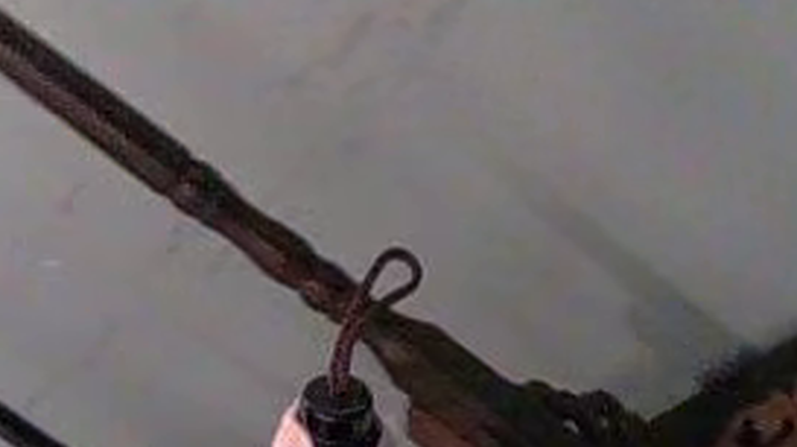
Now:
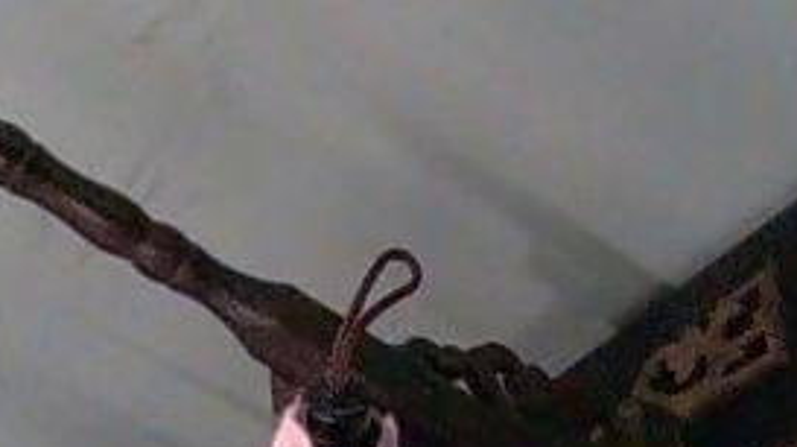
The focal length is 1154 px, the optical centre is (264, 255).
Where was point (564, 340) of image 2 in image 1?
[655, 391]
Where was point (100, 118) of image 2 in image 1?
[244, 151]
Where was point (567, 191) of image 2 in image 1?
[670, 254]
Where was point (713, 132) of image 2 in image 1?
out of view
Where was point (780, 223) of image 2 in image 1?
out of view
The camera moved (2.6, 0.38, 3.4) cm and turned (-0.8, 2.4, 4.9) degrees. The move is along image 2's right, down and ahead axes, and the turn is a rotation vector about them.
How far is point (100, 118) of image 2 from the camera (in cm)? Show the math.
In image 1: (244, 151)
Lens distortion: small
With the camera's turn undone = (244, 151) rotated by (0.8, -2.4, -4.9) degrees = (186, 139)
Parallax in x = 186 - 100 = 86 px
Pixels from centre = 186 - 264 = -78 px
Depth = (focal length * move right - pixels from centre * move ahead) / parallax = (1154 * 2.6 - (-78) * 3.4) / 86 = (3000.4 - (-265.2)) / 86 = 3265.6 / 86 = 38.0 cm
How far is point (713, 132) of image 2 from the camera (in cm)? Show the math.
In image 1: out of view, so can't triangulate
Estimated depth ≈ 34.0 cm
